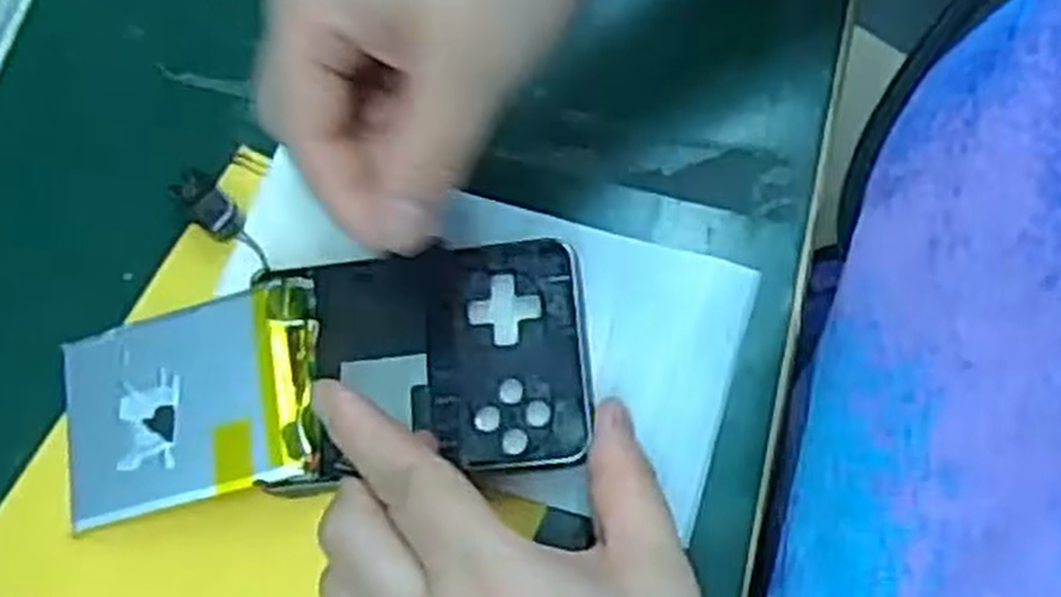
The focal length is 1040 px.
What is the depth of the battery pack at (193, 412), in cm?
32.5
